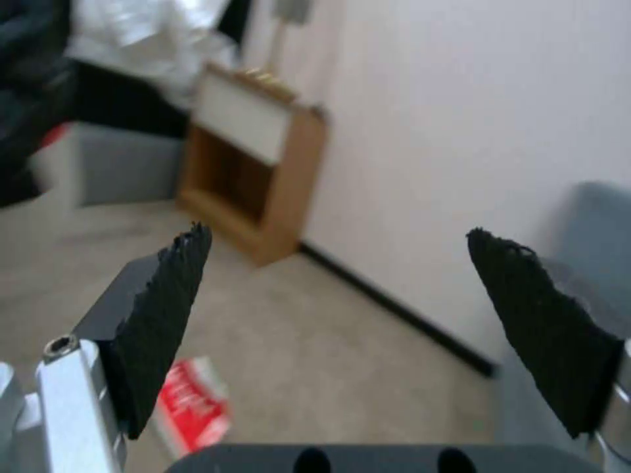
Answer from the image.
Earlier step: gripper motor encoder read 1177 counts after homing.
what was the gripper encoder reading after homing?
It read 1177 counts after homing.
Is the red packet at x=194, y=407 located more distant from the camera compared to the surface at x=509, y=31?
No.
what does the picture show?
A blurry, tilted wrist-cam view of a room, with an open gripper over a beige floor where a red and white item lies, and a wooden cabinet against a pale wall.
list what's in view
Two gripper fingers with black pads, a red and white packet on the floor, a brown cabinet, a pale wall with a dark baseboard, and some blurry grey and dark items at the sides.
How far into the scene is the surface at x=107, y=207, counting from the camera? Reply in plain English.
Somewhere near 103 centimetres.
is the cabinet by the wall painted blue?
No, it's brown with a white panel.
